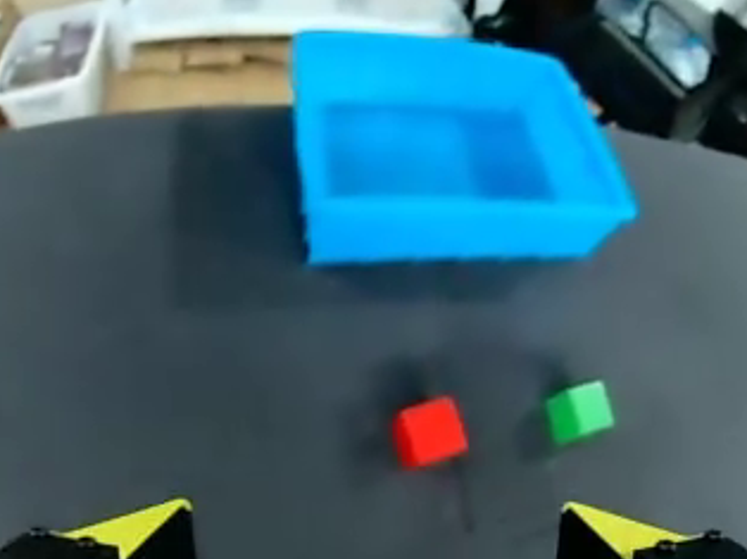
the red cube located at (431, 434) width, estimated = 0.04 meters
